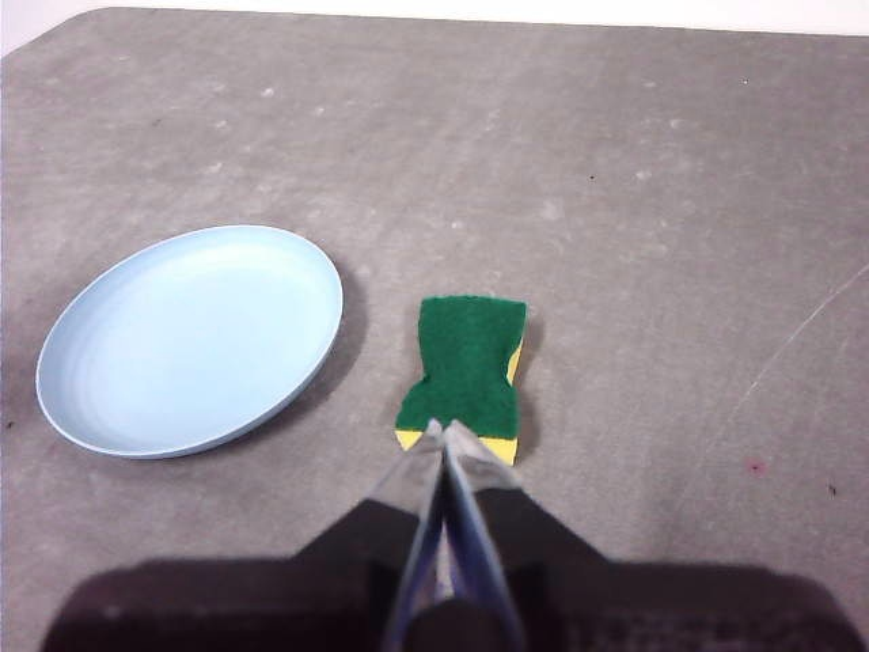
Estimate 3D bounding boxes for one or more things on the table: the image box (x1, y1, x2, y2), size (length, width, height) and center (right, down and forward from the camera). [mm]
light blue plate: [37, 225, 342, 458]; [189, 182, 26]; [-158, 5, 419] mm

